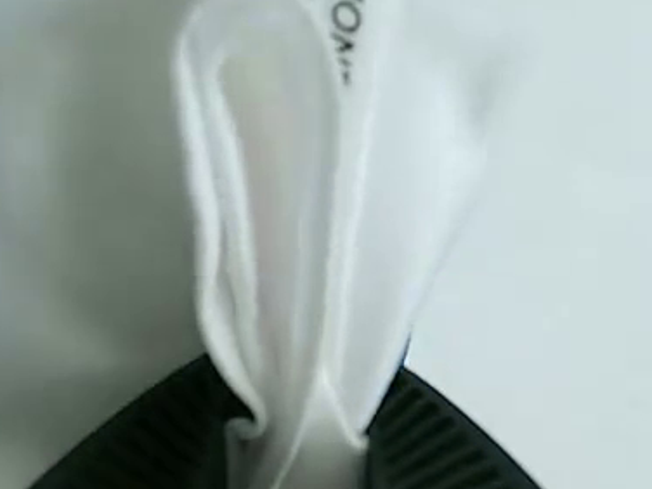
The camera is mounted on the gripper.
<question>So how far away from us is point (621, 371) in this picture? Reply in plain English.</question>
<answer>The camera is separated from point (621, 371) by 0.280 metres.</answer>
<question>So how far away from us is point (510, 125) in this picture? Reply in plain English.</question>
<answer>The camera is separated from point (510, 125) by 0.291 metres.</answer>
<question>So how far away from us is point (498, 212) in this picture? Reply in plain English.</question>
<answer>The camera is separated from point (498, 212) by 0.279 metres.</answer>
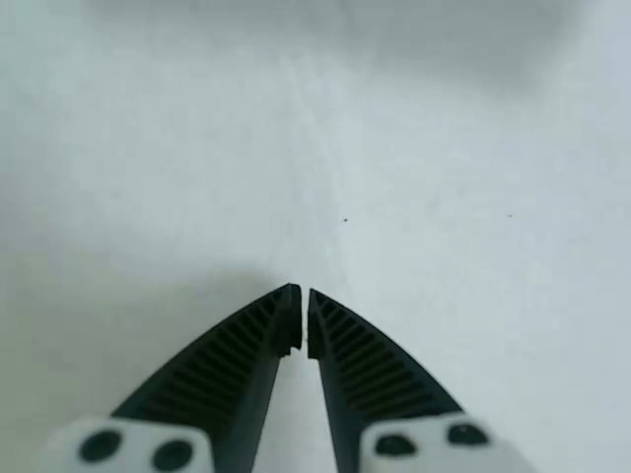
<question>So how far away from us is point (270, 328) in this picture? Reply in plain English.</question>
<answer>The camera is separated from point (270, 328) by 0.109 metres.</answer>
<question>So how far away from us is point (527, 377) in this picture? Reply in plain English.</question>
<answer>The camera is separated from point (527, 377) by 0.143 metres.</answer>
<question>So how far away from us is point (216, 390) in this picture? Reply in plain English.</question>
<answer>The camera is separated from point (216, 390) by 0.089 metres.</answer>
